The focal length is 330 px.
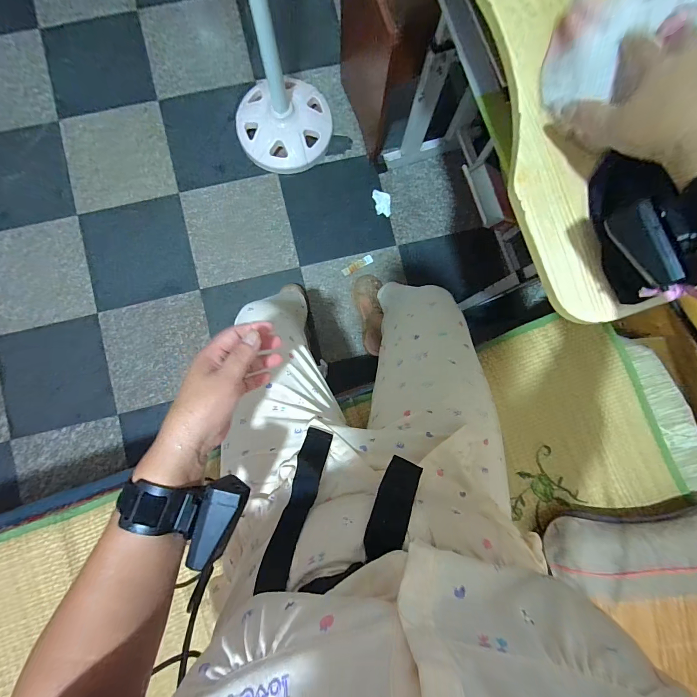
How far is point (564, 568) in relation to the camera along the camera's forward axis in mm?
484

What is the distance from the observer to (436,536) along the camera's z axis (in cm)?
28.5

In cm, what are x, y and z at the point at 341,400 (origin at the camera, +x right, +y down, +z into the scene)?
(-1.2, 8.5, 54.3)

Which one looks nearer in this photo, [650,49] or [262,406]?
[650,49]

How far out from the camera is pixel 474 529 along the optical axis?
1.008 feet

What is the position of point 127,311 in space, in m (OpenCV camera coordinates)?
(-0.653, -0.109, 0.984)

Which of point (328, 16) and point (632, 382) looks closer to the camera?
point (632, 382)

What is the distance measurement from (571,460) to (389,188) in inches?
34.25

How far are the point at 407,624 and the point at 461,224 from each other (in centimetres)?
103.2

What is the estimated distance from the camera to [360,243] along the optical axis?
1.020 metres

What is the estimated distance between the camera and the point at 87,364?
1005mm

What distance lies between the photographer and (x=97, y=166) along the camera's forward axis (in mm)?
1023

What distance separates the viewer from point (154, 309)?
3.236 feet

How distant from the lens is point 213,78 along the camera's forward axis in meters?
1.048

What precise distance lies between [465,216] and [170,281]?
0.940 meters

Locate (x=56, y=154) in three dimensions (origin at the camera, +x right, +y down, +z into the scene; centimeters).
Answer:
(-93.0, -61.8, 105.9)

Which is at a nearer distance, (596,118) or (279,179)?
(596,118)

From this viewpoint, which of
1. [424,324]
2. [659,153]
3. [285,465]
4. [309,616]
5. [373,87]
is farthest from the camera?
[373,87]

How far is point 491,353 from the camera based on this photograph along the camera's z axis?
0.544 m

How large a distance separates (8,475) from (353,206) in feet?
4.112

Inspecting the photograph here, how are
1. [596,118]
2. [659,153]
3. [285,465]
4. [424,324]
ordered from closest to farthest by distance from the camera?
1. [659,153]
2. [596,118]
3. [285,465]
4. [424,324]

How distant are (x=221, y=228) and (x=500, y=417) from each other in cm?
92.4

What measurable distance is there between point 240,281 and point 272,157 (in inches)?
15.08
